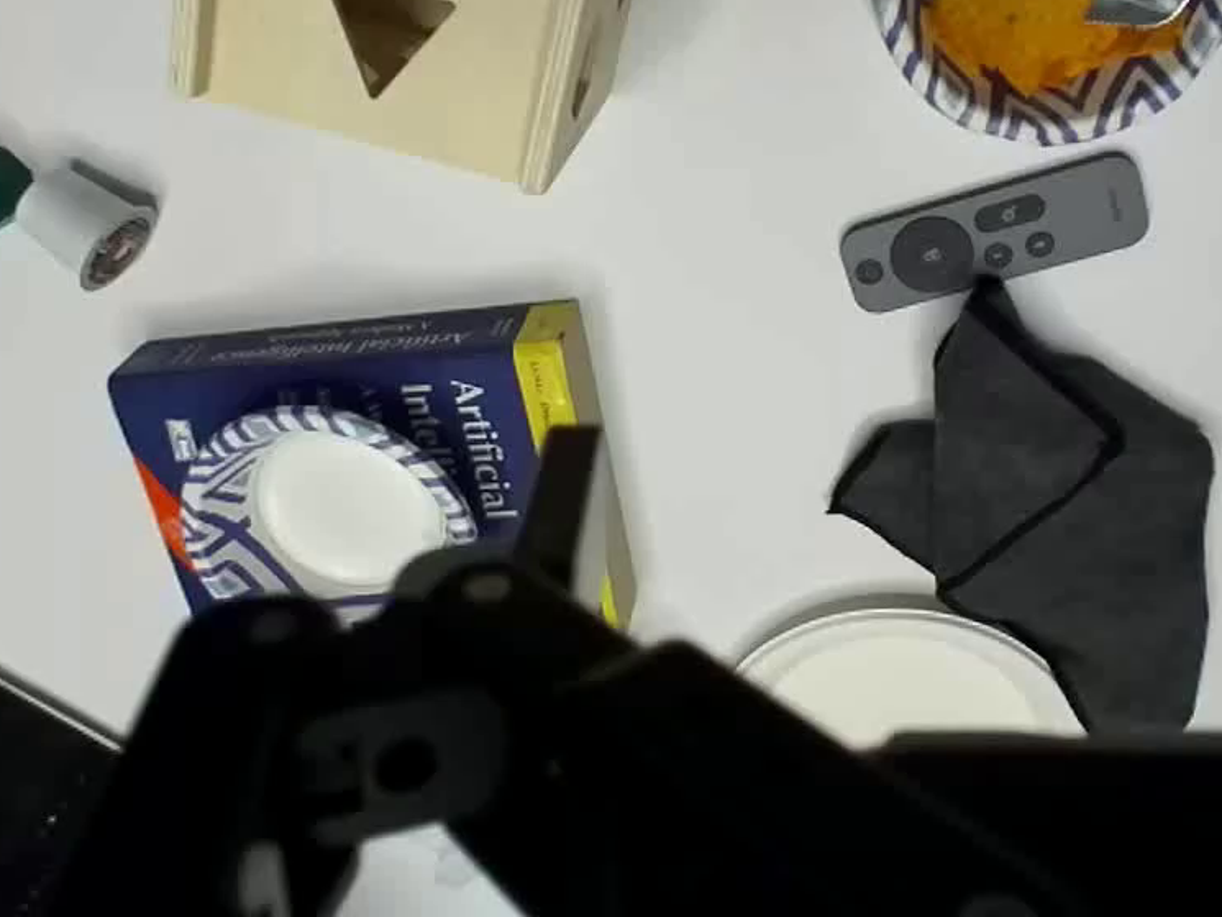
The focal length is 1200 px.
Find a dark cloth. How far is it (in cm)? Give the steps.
Position in the image: (1037, 492)
Edges: (996, 624), (1156, 400)
Size in the image = sqrt((1156 - 996)^2 + (624 - 400)^2) = 275 px
Physical size: about 14.7 cm
Distance = focal length * physical size / size in the image = 1200 * 14.7 / 275 = 64.1 cm
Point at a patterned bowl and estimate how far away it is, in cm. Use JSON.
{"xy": [1066, 115], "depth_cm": 50.8}
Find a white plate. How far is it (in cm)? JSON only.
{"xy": [884, 673], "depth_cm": 68.2}
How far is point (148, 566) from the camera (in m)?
0.721
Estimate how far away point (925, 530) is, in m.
0.623
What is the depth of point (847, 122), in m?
0.552
